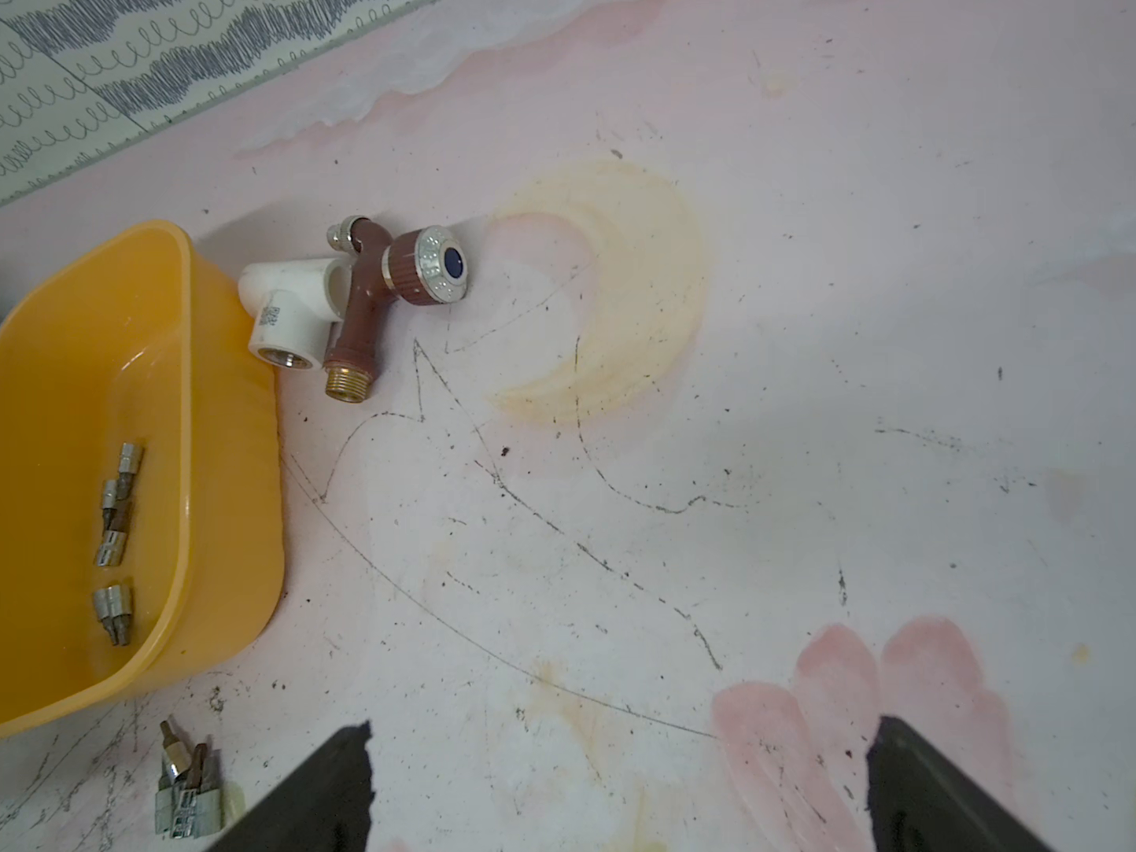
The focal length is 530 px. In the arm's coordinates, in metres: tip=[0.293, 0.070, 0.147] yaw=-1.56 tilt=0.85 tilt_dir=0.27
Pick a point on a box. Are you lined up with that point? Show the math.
Box: pixel (233, 447)
Going straight down, the gripper lands at: (706, 696)
Error right in the picture ≈ -0.233 m
Error up in the picture ≈ 0.106 m
Picture right, in the arm's axes = (cos(yaw), sin(yaw)) = (cos(-1.56), sin(-1.56)) = (0.011, -1.000)
Picture up, in the arm's axes = (-sin(yaw), cos(yaw)) = (1.000, 0.011)
Move = error right · picture right + error up · picture up = -0.233 · (0.011, -1.000) + 0.106 · (1.000, 0.011) = (0.103, 0.234) m
New position = tip + move = (0.293, 0.070) + (0.103, 0.234) = (0.396, 0.304) m
Length of the move = √(0.103² + 0.234²) = 0.256 m
Lined up (within 0.02 m)? 0.256 ≥ 0.02, so no
